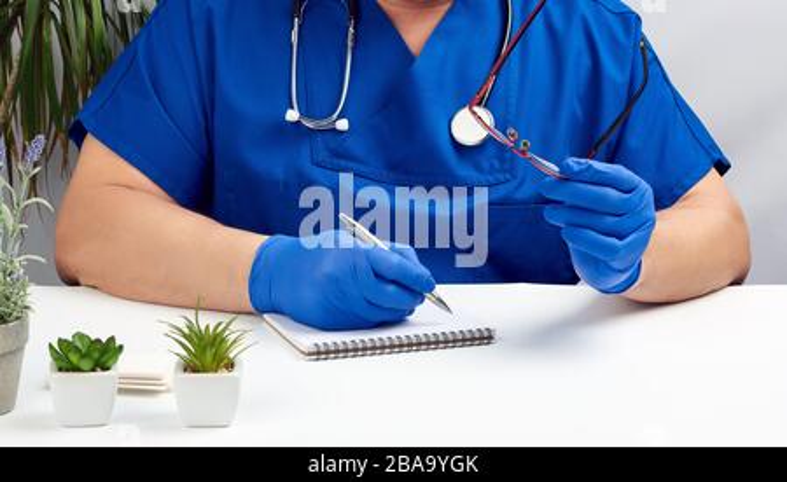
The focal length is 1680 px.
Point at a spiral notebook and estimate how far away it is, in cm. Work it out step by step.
Location: (385, 337)
Opposite edges: (268, 325), (494, 330)
Span in pixels = sqrt((494 - 268)^2 + (330 - 325)^2) = 226 px
Physical span ≈ 20.1 cm
Distance = focal length * physical span / span in pixels = 1680 * 20.1 / 226 = 149.4 cm
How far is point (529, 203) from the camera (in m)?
1.820
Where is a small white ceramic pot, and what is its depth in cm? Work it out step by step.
Location: (207, 397)
Opposite edges: (175, 399), (238, 393)
Span in pixels = sqrt((238 - 175)^2 + (399 - 393)^2) = 63 px
Physical span ≈ 4.9 cm
Distance = focal length * physical span / span in pixels = 1680 * 4.9 / 63 = 130.7 cm
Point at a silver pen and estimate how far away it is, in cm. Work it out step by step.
Location: (382, 245)
Opposite edges: (340, 213), (452, 313)
Span in pixels = sqrt((452 - 340)^2 + (313 - 213)^2) = 150 px
Physical span ≈ 14.3 cm
Distance = focal length * physical span / span in pixels = 1680 * 14.3 / 150 = 160.2 cm
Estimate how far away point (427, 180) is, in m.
1.810
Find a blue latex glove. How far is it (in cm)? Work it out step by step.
Location: (338, 282)
Opposite edges: (250, 276), (434, 287)
Span in pixels = sqrt((434 - 250)^2 + (287 - 276)^2) = 184 px
Physical span ≈ 16.7 cm
Distance = focal length * physical span / span in pixels = 1680 * 16.7 / 184 = 152.5 cm
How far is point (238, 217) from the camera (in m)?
1.878
